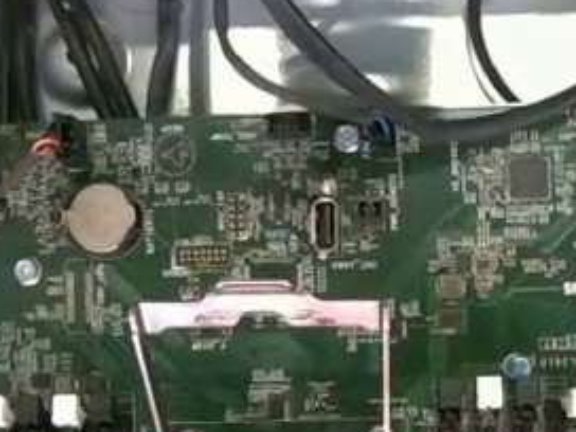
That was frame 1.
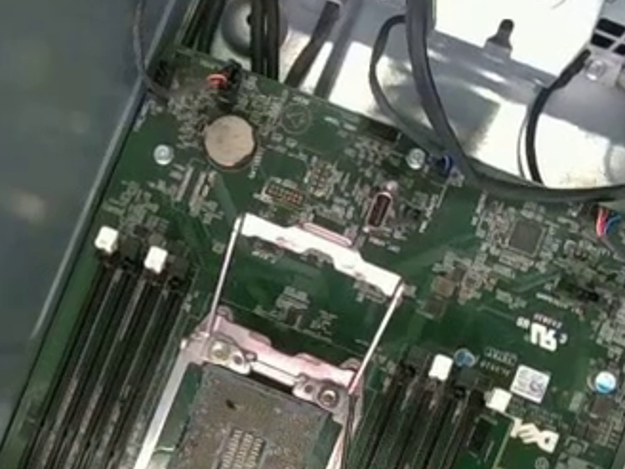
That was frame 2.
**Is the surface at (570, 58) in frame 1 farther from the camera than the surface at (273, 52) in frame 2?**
No.

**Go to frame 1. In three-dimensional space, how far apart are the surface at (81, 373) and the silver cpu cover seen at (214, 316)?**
Approximately 4.4 centimetres.

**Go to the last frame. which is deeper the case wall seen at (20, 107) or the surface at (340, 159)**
The surface at (340, 159).

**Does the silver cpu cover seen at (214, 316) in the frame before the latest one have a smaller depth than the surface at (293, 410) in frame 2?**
Yes.

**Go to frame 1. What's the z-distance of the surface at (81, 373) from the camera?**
Approximately 24.5 centimetres.

